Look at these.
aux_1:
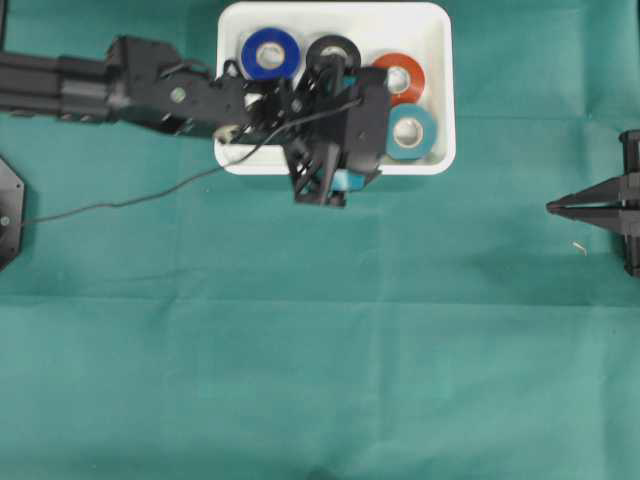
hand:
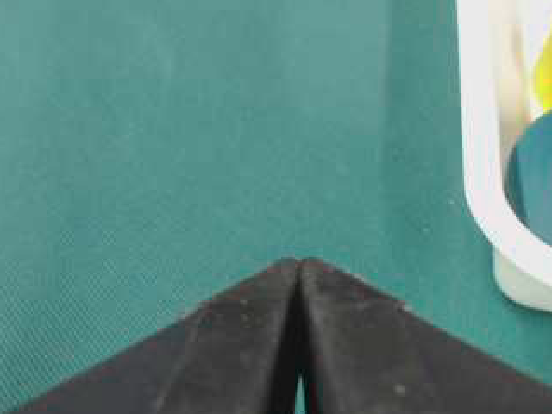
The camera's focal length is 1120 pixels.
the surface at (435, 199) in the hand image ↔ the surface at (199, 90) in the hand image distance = 7.9 cm
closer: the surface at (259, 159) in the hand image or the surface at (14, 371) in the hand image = the surface at (14, 371) in the hand image
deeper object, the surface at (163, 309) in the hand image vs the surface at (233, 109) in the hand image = the surface at (233, 109) in the hand image
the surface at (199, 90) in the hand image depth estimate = 34.5 cm
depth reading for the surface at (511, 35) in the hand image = 39.4 cm
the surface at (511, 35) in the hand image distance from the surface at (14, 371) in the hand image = 21.7 cm
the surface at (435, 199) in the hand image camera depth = 32.9 cm
